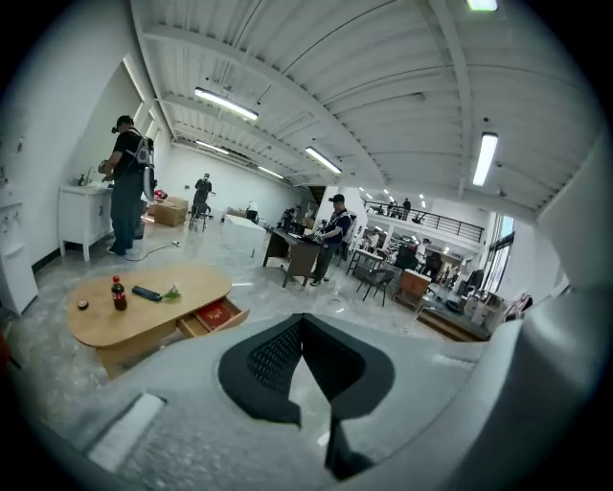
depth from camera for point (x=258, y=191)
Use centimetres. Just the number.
535.3
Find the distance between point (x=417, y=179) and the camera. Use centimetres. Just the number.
286.8
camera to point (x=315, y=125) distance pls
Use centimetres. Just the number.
238.2
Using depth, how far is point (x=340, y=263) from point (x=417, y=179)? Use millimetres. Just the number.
3449
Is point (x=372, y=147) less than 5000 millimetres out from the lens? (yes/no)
yes
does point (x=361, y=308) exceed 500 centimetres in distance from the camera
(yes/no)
no
